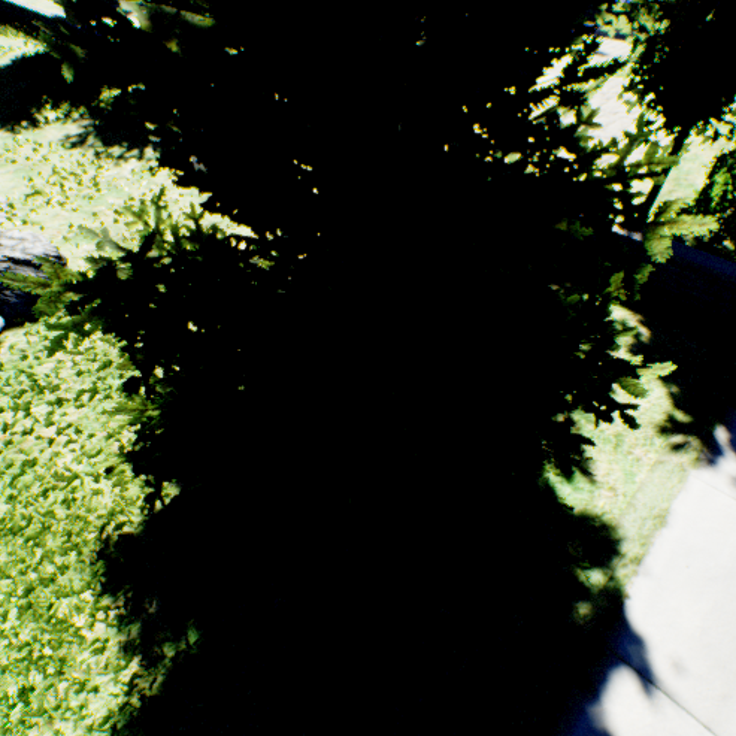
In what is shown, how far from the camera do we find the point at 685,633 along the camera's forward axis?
4.07 metres

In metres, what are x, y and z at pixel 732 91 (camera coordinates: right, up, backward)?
(4.55, 3.48, -6.45)

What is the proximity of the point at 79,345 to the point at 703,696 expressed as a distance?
23.7 ft

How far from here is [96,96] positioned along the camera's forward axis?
1283 centimetres

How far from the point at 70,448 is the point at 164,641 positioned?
2.37 m

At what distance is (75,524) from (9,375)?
239 cm

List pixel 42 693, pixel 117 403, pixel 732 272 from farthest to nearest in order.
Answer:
1. pixel 732 272
2. pixel 117 403
3. pixel 42 693

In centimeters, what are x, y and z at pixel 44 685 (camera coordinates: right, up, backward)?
(-244, -239, -337)

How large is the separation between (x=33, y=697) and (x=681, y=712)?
4766 mm

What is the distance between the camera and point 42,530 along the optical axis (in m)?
4.19

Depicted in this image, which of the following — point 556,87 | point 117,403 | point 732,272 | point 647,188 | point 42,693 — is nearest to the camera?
point 556,87

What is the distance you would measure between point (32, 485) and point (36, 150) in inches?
358

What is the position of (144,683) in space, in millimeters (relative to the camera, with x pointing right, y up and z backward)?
(-1727, -2414, -3497)

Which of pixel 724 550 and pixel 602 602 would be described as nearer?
pixel 602 602

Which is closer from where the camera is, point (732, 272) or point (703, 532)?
point (703, 532)

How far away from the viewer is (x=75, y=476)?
182 inches

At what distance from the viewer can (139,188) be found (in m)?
9.13

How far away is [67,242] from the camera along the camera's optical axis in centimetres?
767

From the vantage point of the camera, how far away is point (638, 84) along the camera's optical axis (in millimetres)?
7267

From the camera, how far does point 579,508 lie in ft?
16.1

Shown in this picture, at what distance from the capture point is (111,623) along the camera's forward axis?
3.72 m

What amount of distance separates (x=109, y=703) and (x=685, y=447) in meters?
5.96

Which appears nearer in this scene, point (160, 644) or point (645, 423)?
point (160, 644)
